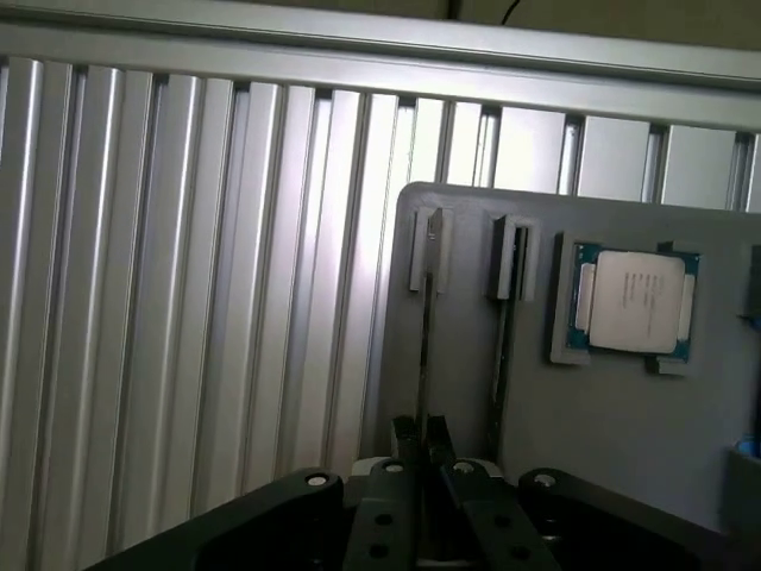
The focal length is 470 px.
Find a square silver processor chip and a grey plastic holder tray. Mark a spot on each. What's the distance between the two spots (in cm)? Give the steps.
Square silver processor chip: at (637, 286), depth: about 19.7 cm
Grey plastic holder tray: at (648, 434), depth: about 21.1 cm
Difference across the image: about 6.9 cm
Depth difference = 21.1 - 19.7 = 1.4 cm
Straight-line distance = sqrt(difference across the image^2 + depth difference^2) = sqrt(6.9^2 + 1.4^2) = 7.0 cm
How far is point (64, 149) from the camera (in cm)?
22.6
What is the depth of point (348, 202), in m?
0.22
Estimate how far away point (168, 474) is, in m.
0.23
